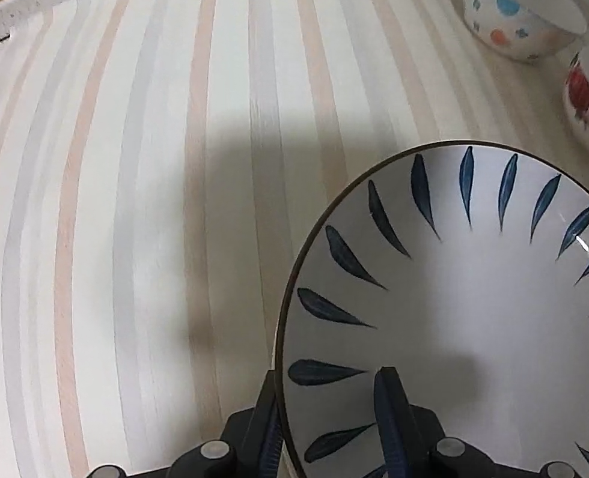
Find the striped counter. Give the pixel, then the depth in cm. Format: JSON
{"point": [116, 235], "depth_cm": 18.4}
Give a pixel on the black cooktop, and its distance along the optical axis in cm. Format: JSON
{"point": null, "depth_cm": null}
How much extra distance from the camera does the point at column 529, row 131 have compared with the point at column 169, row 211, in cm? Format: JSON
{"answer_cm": 3.5}
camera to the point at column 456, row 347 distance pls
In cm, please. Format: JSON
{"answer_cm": 13.2}
